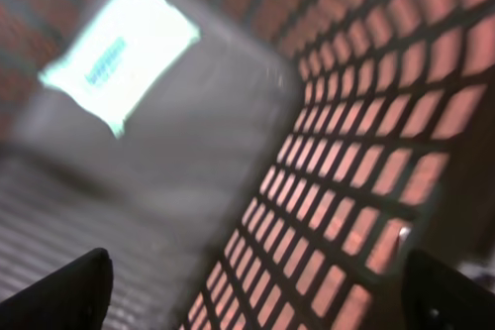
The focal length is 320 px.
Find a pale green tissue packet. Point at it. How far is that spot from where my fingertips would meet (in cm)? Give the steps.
Where the fingertips would meet: at (249, 266), depth ~ 9.5 cm
Pale green tissue packet: at (139, 34), depth ~ 30.0 cm
Ahead = object depth - fingertip depth = 30.0 - 9.5 = 20.5 cm
Right of the fingertips ~ -10.5 cm
Down from the fingertips ~ -14.5 cm
Distance = sqrt(ahead**2 + right**2 + down**2) = sqrt(20.5**2 + (-10.5)**2 + (-14.5)**2) = 27.2 cm
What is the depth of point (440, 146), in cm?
15.0
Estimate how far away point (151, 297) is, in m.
0.333
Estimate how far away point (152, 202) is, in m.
0.329
